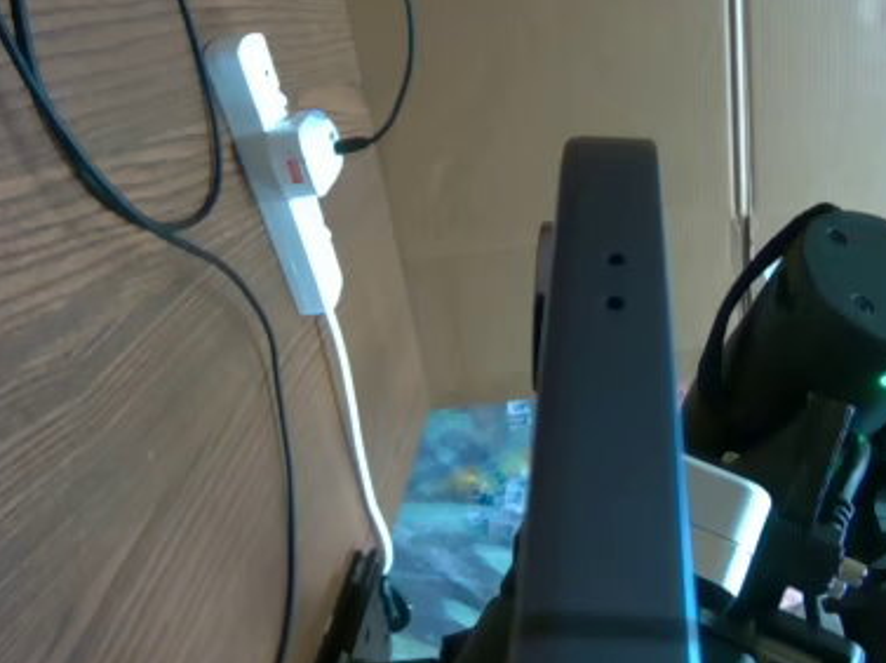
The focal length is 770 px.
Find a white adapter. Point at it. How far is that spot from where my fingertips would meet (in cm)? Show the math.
Where the fingertips would meet: pixel (537, 634), depth ~ 9.5 cm
White adapter: pixel (285, 142), depth ~ 51.4 cm
Forward = object depth - fingertip depth = 51.4 - 9.5 = 41.9 cm
Right of the fingertips ~ -17.4 cm
Down from the fingertips ~ -18.3 cm
Straight-line distance = sqrt(forward**2 + right**2 + down**2) = sqrt(41.9**2 + (-17.4)**2 + (-18.3)**2) = 48.9 cm
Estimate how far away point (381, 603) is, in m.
0.65
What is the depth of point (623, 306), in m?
0.09
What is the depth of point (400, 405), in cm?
89.3
